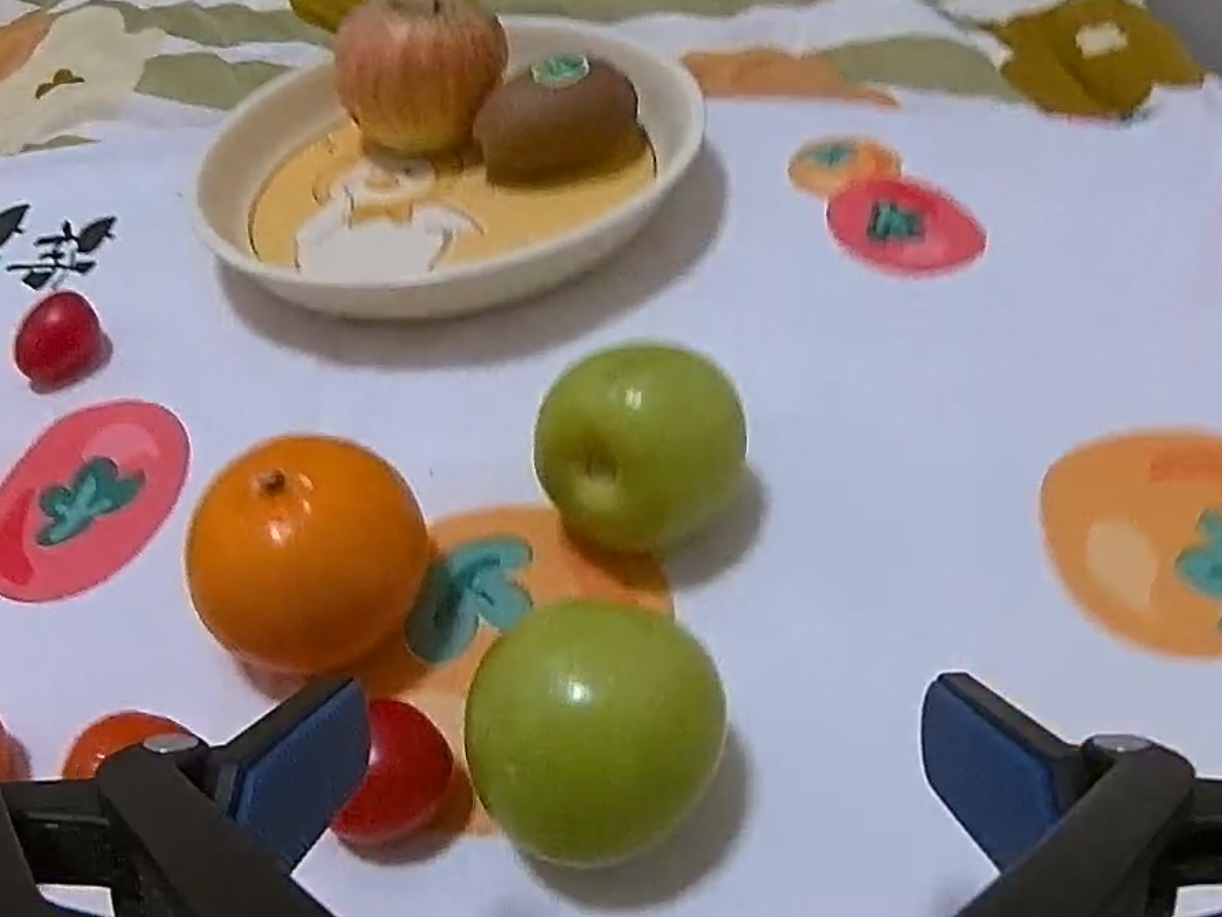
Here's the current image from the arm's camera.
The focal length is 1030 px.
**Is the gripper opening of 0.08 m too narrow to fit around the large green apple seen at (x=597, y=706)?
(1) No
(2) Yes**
(1) No

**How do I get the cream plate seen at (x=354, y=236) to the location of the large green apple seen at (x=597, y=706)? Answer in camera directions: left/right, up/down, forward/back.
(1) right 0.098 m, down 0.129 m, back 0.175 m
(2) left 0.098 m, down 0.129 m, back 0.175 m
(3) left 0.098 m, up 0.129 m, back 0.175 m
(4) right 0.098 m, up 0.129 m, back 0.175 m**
(1) right 0.098 m, down 0.129 m, back 0.175 m

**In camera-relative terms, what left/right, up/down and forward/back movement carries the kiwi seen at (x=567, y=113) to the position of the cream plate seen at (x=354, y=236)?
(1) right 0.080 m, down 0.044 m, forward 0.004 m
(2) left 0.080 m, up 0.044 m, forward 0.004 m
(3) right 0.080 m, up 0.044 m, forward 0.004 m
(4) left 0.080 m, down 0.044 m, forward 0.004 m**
(4) left 0.080 m, down 0.044 m, forward 0.004 m

